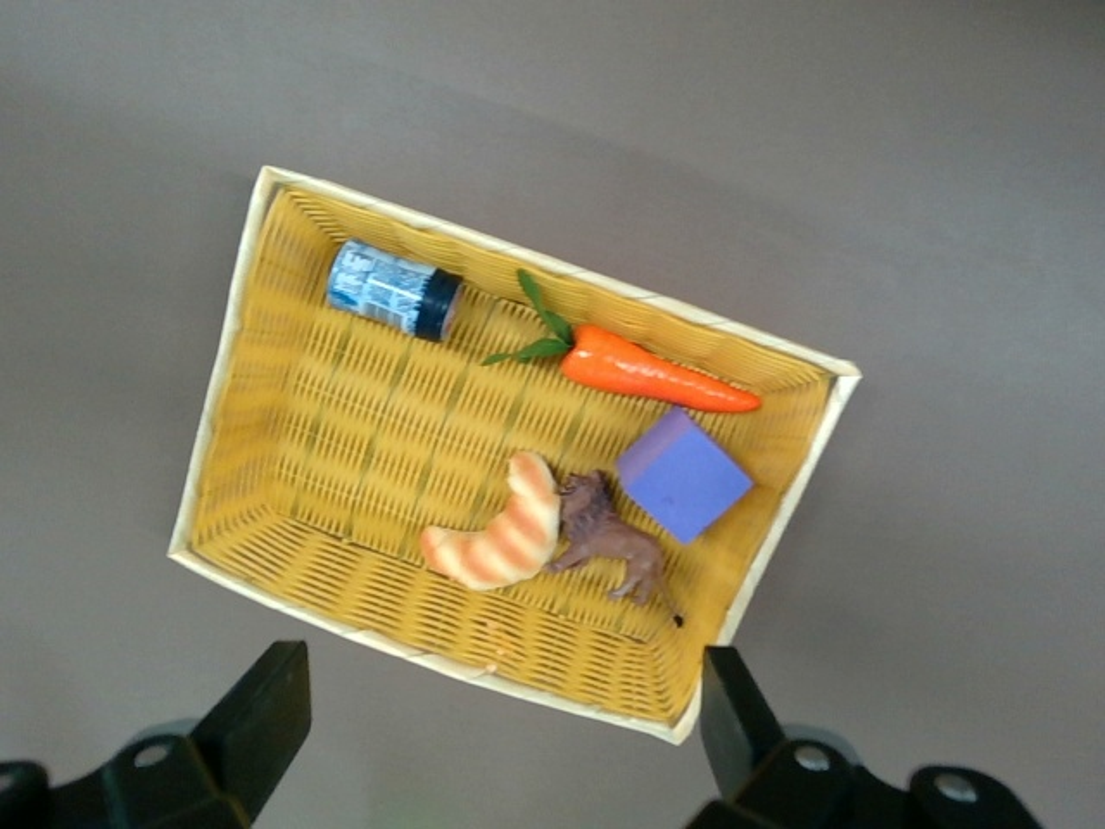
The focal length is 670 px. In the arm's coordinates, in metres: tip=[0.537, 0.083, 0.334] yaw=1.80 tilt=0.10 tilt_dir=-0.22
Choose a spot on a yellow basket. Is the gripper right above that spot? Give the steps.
Yellow basket: at (351, 432)
Spot straight below the gripper: (556, 406)
Error right in the picture ≈ -0.154 m
Error up in the picture ≈ -0.019 m
Picture right, in the arm's axes = (cos(yaw), sin(yaw)) = (cos(1.80), sin(1.80)) = (-0.227, 0.974)
Picture up, in the arm's axes = (-sin(yaw), cos(yaw)) = (-0.974, -0.227)
Move = error right × picture right + error up × picture up = -0.154 × (-0.227, 0.974) + (-0.019) × (-0.974, -0.227) = (0.053, -0.146) m
Goal = tip + move = (0.537, 0.083) + (0.053, -0.146) = (0.590, -0.063) m
Length of the move = √(0.053² + (-0.146)²) = 0.155 m
Lined up (within 0.02 m)? 0.155 ≥ 0.02, so no
